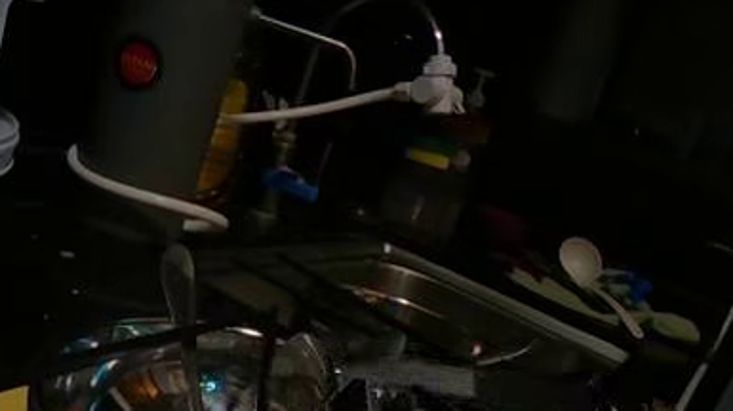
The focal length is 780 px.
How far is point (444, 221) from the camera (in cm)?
127.7
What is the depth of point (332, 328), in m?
0.62
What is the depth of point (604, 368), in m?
0.95
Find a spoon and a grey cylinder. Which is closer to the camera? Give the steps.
Spoon: at (577, 254), depth ≈ 119.0 cm
Grey cylinder: at (176, 31), depth ≈ 65.5 cm
Comparison: 65.5 < 119.0
Closer: grey cylinder
